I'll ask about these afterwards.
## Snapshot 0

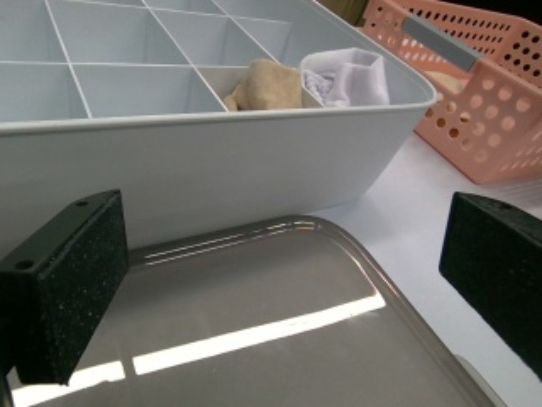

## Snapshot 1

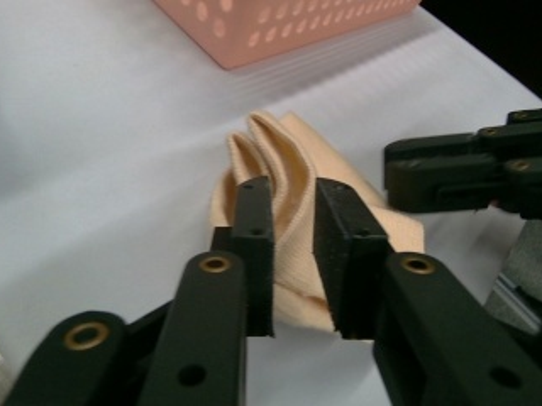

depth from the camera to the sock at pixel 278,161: 164 millimeters.
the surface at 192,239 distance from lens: 153 millimeters.
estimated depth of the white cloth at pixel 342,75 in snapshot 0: 227 millimeters.
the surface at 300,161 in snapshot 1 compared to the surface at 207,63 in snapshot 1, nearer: The surface at 300,161 in snapshot 1.
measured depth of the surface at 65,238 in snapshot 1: 133 millimeters.
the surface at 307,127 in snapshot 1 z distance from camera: 196 millimeters.
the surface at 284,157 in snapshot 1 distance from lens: 166 millimeters.
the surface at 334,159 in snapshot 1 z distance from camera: 191 millimeters.
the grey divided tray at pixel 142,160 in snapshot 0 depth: 125 millimeters.
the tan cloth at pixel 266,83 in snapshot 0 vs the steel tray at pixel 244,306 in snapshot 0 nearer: The steel tray.
